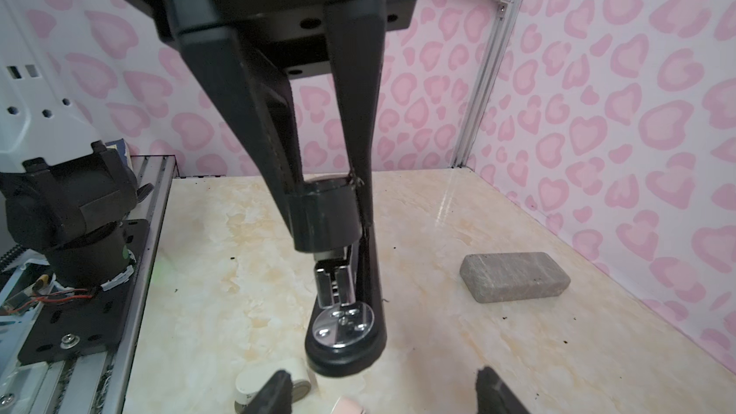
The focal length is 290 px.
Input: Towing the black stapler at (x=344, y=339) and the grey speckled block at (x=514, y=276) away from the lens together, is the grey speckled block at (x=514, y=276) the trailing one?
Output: No
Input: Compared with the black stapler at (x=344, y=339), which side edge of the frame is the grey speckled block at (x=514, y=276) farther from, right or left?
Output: Left
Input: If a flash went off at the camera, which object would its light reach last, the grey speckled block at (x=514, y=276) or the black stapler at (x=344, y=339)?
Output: The grey speckled block
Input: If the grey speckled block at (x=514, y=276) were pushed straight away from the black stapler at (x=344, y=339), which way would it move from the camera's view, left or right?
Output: Right
